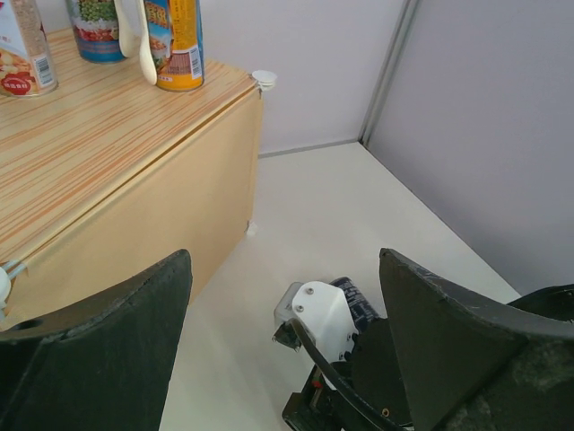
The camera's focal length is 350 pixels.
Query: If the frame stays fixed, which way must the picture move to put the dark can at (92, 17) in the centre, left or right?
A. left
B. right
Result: B
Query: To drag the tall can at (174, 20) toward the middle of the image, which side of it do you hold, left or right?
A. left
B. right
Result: B
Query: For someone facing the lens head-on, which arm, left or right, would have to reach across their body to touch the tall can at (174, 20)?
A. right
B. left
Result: B
